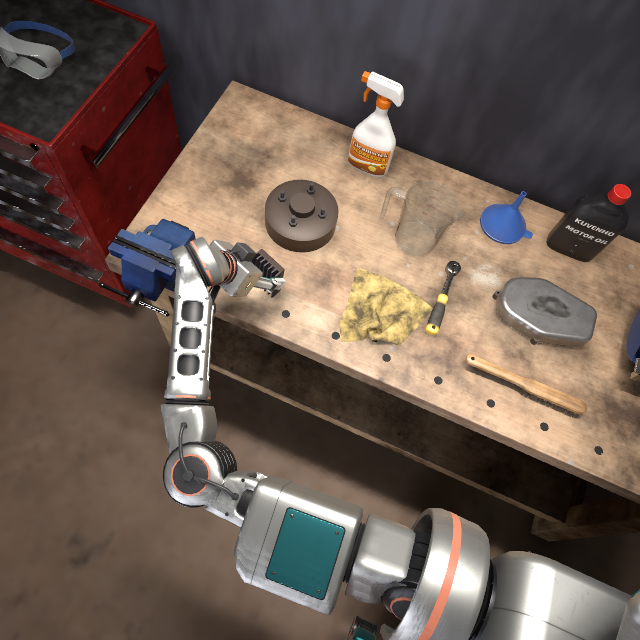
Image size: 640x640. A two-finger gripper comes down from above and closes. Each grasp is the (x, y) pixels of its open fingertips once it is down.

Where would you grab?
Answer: [[521, 373], [523, 404]]

